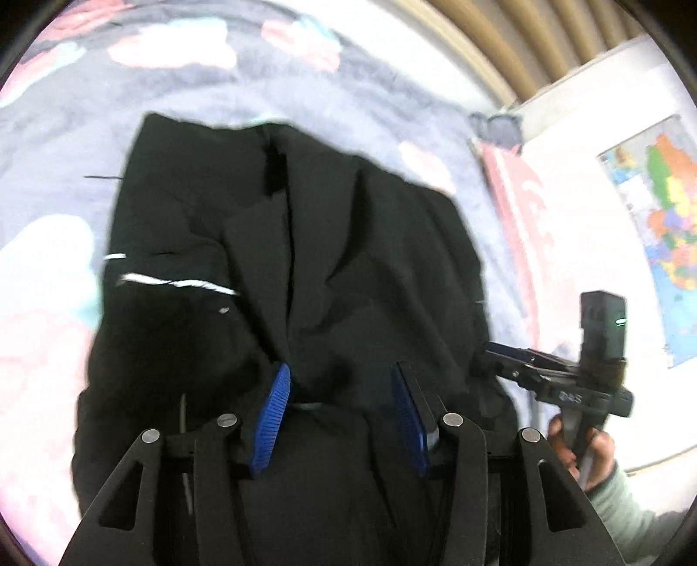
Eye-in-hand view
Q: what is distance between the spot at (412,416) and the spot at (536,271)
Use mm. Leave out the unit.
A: 740
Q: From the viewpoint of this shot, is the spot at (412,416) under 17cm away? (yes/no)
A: Yes.
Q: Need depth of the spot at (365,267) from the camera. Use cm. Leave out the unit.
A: 21.3
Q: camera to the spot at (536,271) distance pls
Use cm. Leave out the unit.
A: 60.6
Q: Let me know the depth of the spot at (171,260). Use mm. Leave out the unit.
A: 167
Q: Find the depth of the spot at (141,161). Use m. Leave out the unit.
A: 0.173
